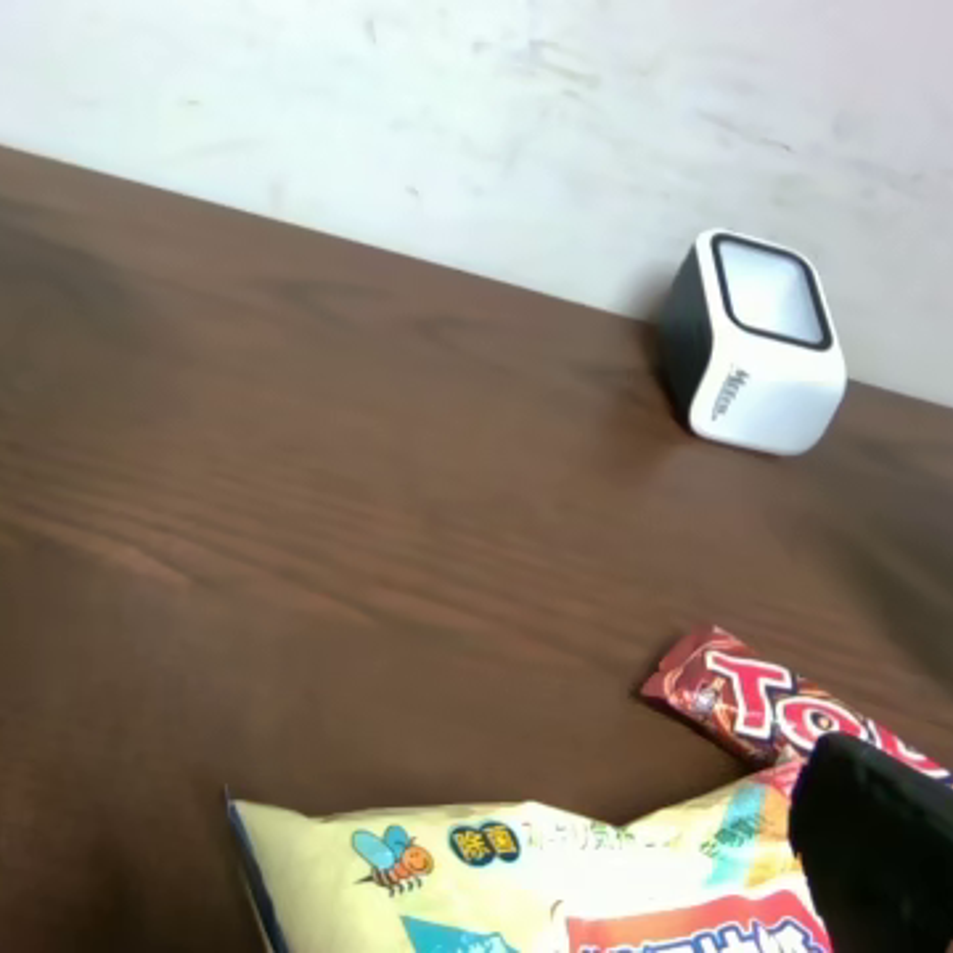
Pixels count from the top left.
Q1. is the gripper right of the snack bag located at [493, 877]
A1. No

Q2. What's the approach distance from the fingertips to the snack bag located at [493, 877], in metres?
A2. 0.069 m or so.

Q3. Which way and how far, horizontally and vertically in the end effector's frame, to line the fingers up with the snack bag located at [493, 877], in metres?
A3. Move 0.028 m right and 0.101 m down.

